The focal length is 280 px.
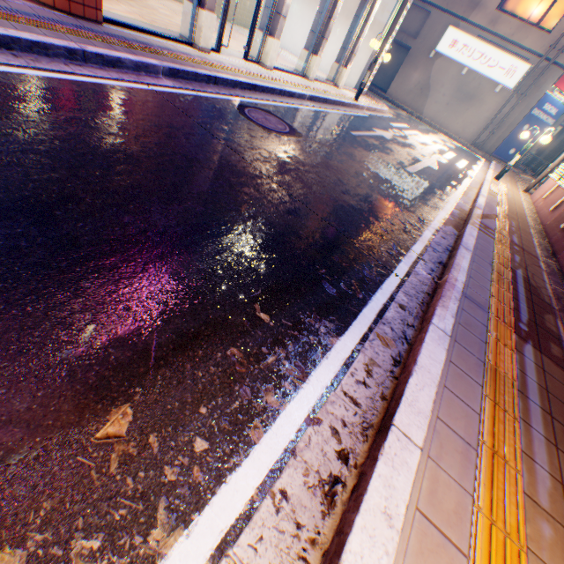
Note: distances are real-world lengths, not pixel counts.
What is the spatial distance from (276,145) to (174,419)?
5.08m

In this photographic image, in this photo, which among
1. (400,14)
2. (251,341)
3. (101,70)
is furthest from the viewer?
(400,14)

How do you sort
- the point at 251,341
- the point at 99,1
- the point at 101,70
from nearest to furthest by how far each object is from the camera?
1. the point at 251,341
2. the point at 101,70
3. the point at 99,1

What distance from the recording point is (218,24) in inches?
518

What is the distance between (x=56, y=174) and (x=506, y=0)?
94.7ft

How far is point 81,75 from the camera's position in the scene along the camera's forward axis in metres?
4.19

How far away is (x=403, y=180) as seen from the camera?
728 cm

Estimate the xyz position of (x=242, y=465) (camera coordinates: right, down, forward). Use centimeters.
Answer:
(-22, 102, 156)

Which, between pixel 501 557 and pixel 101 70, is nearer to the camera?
pixel 501 557

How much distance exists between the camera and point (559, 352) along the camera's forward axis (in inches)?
138

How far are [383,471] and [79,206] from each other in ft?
9.81

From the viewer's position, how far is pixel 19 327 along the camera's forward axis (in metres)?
1.60

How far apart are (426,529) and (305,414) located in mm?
845

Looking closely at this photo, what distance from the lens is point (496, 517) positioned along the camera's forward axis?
5.54 feet

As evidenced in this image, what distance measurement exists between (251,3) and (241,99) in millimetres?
14163

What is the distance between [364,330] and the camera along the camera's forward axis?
2.71m

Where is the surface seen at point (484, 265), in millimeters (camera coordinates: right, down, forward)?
(3306, -266, 4609)

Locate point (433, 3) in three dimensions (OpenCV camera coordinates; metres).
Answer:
(10.72, -19.72, 20.00)

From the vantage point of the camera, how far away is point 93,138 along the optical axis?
3.18 meters

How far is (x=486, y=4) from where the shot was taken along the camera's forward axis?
18.6 meters

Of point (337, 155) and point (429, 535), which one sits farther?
point (337, 155)

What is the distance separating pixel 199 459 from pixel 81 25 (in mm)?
7364

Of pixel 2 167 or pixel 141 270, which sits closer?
pixel 141 270
